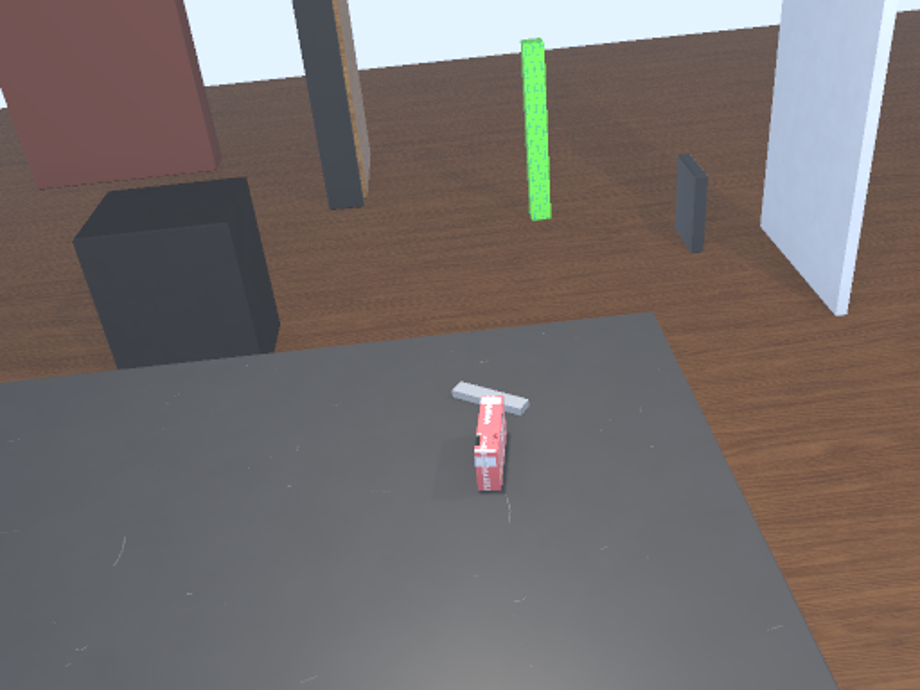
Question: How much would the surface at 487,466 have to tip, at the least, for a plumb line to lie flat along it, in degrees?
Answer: 0°.

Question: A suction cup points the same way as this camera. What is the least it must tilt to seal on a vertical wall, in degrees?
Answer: 32°.

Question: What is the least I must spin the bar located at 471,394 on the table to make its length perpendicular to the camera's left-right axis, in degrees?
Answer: 56°.

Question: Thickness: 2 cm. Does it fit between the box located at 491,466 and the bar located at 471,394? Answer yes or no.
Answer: Yes.

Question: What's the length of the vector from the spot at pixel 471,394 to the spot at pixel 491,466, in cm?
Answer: 16 cm.

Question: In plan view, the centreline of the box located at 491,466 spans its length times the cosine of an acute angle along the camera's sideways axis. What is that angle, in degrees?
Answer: 84°.

